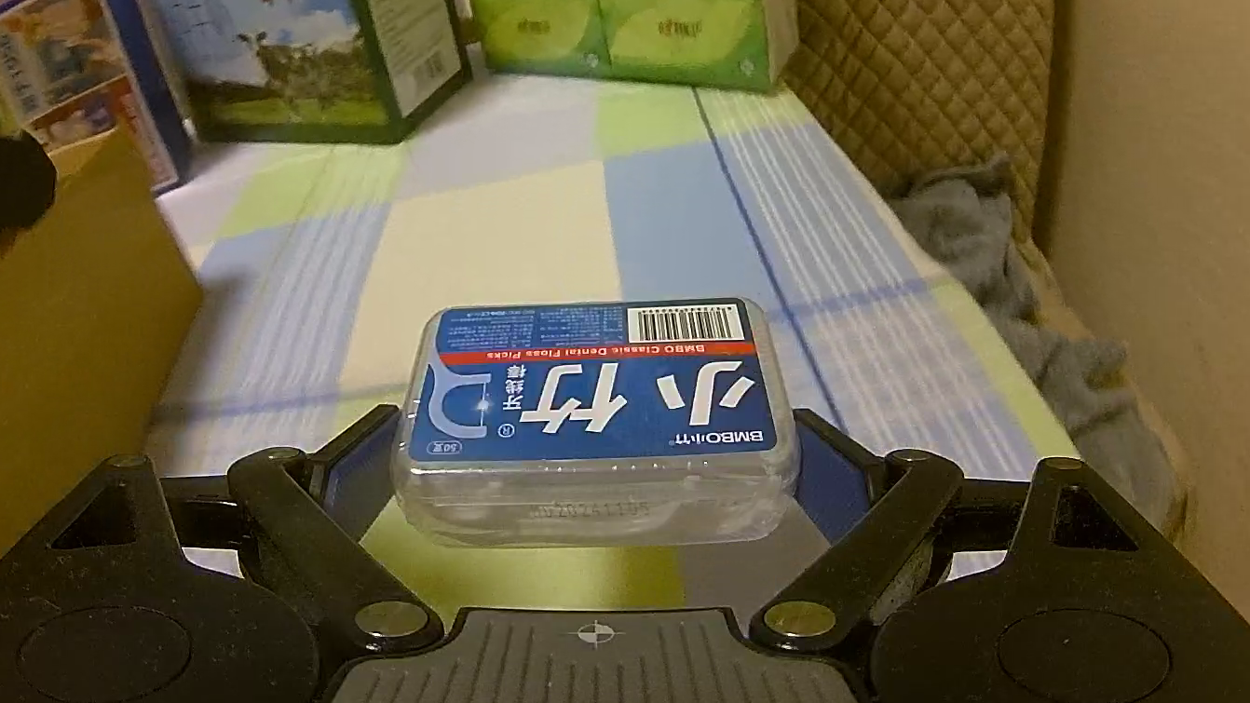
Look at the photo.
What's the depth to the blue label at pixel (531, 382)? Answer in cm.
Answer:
I'd say 13.2 cm.
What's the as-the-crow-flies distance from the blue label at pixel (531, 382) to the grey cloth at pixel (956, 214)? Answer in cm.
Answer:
approx 68.6 cm
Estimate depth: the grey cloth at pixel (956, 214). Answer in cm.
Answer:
The depth is 68.4 cm.
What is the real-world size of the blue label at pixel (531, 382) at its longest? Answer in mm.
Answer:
Around 66 mm, longest side.
